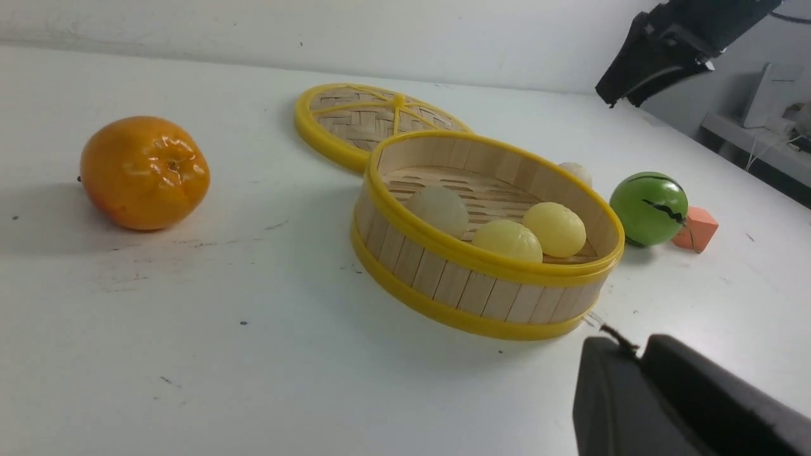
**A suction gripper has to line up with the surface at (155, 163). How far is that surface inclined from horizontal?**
43°

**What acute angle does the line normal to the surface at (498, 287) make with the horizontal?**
2°

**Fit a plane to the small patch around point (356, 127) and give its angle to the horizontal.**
12°

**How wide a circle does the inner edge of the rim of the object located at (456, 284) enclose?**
216mm

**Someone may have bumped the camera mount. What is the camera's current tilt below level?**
30°

